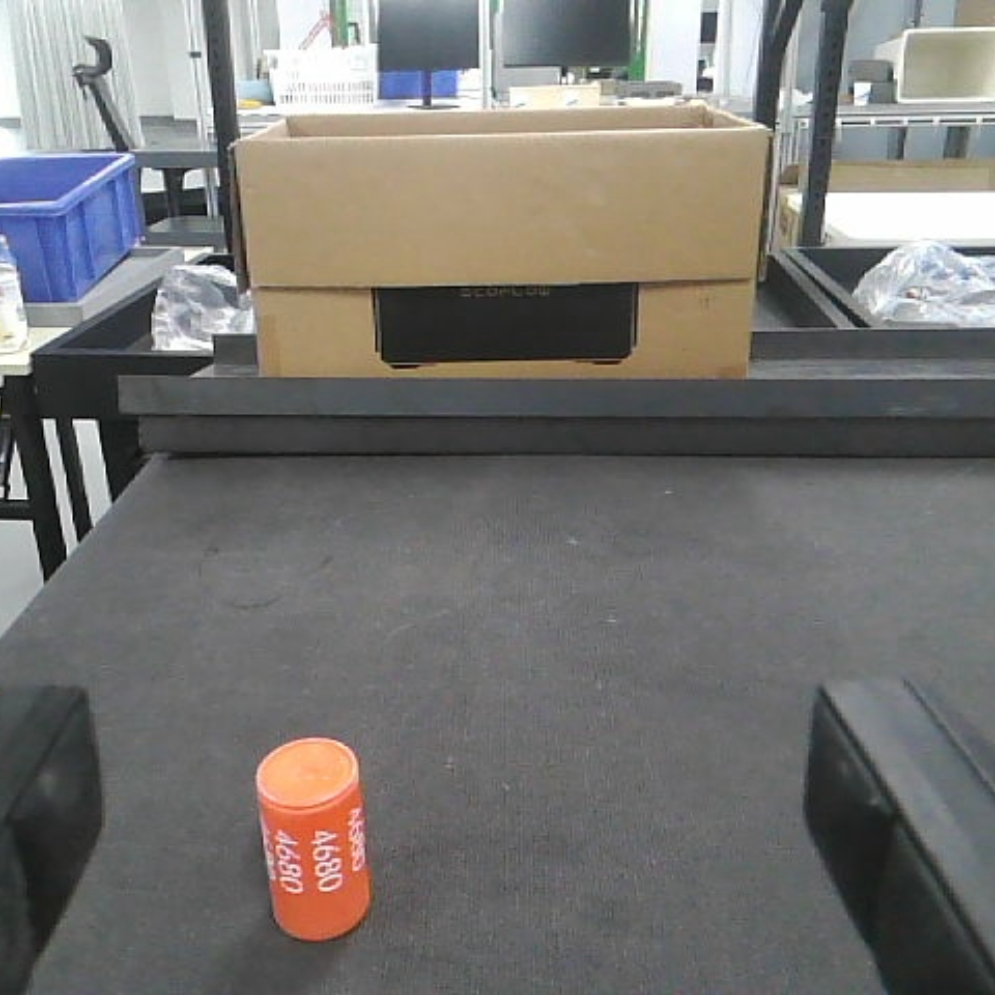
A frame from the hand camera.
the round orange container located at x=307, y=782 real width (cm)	4
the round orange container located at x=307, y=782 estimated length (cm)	9
